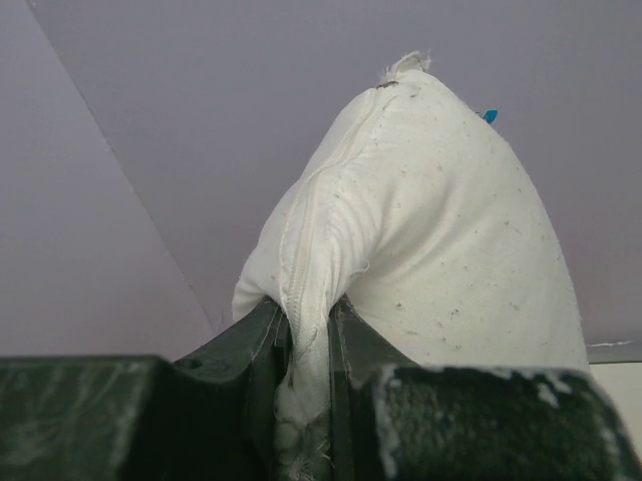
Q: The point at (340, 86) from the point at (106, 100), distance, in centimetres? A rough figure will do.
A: About 25 cm.
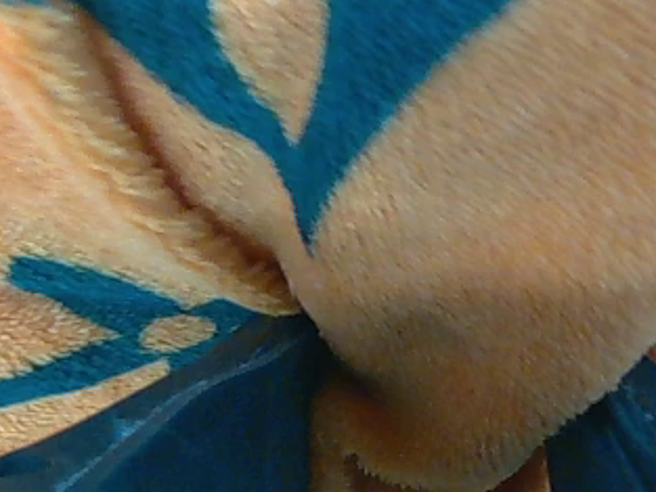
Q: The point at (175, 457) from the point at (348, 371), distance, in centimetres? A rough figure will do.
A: About 3 cm.
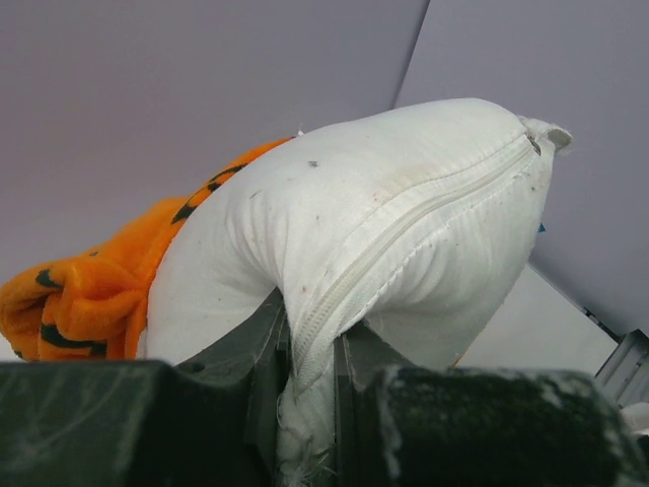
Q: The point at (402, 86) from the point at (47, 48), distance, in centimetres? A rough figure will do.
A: About 77 cm.
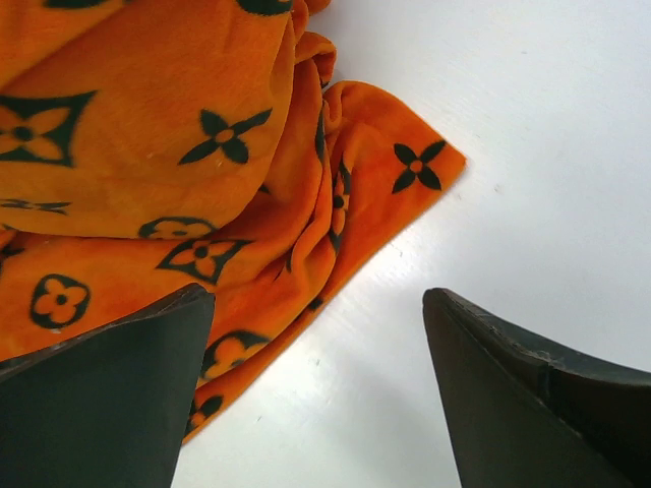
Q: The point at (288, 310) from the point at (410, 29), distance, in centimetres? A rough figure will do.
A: About 26 cm.
